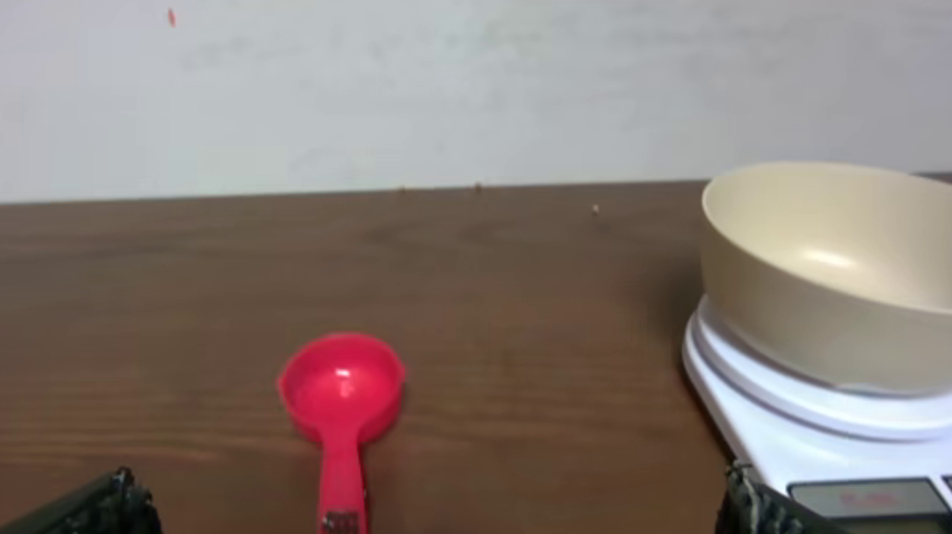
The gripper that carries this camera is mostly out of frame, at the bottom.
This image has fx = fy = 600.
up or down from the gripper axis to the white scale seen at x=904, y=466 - down
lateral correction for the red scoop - 5.4 centimeters to the left
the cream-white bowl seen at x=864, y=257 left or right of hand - right
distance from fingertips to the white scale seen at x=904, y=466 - 28.3 centimeters
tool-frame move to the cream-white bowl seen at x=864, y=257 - 26.3 centimeters to the right, 6.6 centimeters down, 27.3 centimeters forward
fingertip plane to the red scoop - 21.4 centimeters
